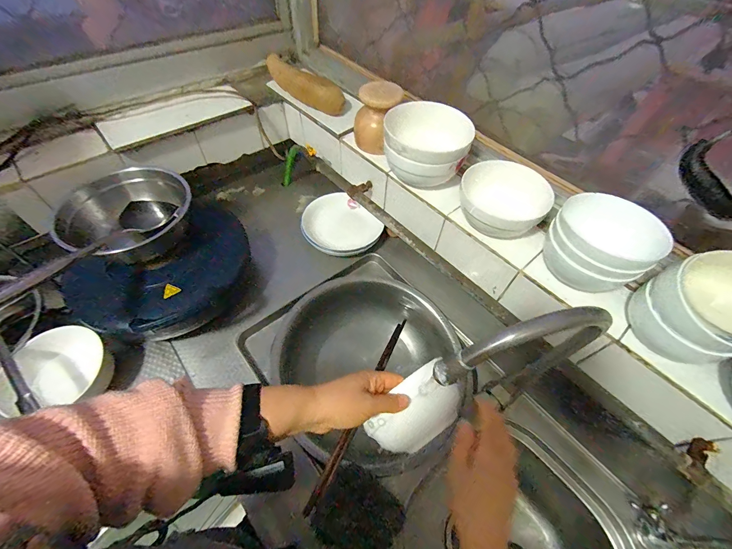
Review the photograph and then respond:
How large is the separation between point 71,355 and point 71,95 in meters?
0.500

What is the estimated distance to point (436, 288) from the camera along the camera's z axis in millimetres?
681

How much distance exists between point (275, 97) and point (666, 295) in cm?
88.7

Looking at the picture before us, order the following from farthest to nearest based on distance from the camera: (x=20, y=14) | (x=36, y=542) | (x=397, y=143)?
(x=20, y=14) > (x=397, y=143) > (x=36, y=542)

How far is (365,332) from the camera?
704mm

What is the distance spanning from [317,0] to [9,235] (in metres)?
0.831

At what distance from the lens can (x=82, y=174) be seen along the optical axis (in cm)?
61.7

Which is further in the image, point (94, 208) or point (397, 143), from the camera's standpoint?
point (94, 208)

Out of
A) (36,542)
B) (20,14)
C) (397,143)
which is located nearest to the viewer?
(36,542)

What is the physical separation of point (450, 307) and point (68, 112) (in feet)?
2.827

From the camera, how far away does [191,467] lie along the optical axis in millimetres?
268

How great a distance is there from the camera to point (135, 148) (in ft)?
2.125

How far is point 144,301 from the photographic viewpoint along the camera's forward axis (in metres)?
0.550

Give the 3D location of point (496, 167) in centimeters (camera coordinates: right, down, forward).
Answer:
(21.0, -17.1, 50.3)

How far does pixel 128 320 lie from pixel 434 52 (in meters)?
0.798

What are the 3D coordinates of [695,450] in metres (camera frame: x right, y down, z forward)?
(0.436, 0.233, 0.415)

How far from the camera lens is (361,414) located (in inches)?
13.18

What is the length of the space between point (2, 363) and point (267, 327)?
0.407 meters

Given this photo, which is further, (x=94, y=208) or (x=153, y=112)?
(x=153, y=112)

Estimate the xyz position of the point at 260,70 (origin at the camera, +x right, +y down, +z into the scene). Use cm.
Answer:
(-26.5, -51.5, 79.0)

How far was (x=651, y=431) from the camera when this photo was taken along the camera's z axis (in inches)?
16.11

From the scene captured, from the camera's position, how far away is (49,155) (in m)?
0.605

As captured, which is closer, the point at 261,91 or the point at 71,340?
the point at 71,340
